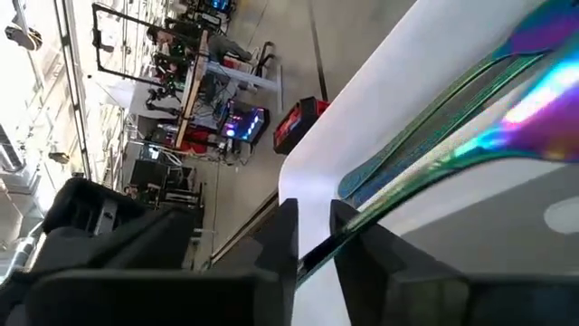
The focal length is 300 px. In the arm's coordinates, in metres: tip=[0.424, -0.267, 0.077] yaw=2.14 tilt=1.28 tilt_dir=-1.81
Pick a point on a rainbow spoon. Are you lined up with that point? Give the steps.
Rainbow spoon: pixel (544, 31)
Spot straight below the gripper: (462, 227)
Error right in the image ≈ 0.056 m
Error up in the image ≈ 0.069 m
Image right, in the arm's axes = (cos(yaw), sin(yaw)) = (cos(2.14), sin(2.14)) = (-0.539, 0.842)
Image up, in the arm's axes = (-sin(yaw), cos(yaw)) = (-0.842, -0.539)
Move = error right × image right + error up × image up = 0.056 × (-0.539, 0.842) + 0.069 × (-0.842, -0.539) = (-0.088, 0.010) m
Goal = tip + move = (0.424, -0.267) + (-0.088, 0.010) = (0.336, -0.257) m
Distance to move = √((-0.088)² + 0.010²) = 0.089 m
Lined up (within 0.02 m)? 0.089 ≥ 0.02, so no
